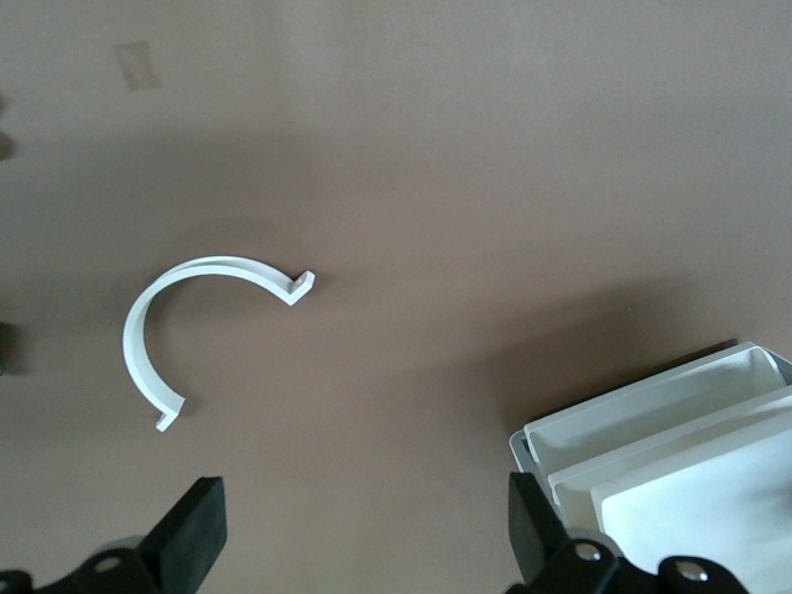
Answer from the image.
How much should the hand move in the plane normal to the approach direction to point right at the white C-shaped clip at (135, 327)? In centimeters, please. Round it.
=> left: 21 centimeters, up: 2 centimeters
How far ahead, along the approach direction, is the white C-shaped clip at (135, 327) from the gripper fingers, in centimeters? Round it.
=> 23 centimeters
